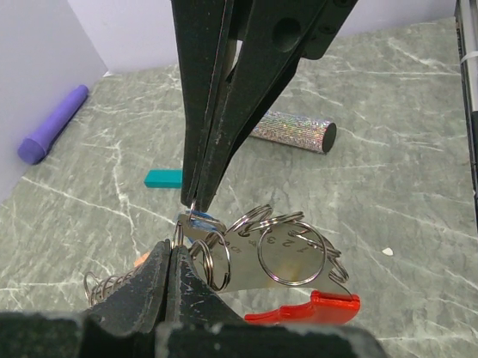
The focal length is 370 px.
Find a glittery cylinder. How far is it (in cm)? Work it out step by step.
Location: (295, 130)
Endpoints: (290, 145), (298, 116)
Size in the image = sqrt((298 - 290)**2 + (145 - 116)**2) = 30 px
True size ~ 3.8 cm
Distance = focal length * true size / size in the image = 370 * 3.8 / 30 = 46.9 cm
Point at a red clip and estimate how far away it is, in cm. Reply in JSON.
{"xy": [330, 308], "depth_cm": 14.5}
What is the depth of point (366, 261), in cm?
36.1
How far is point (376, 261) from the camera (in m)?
0.357
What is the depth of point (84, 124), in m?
0.763
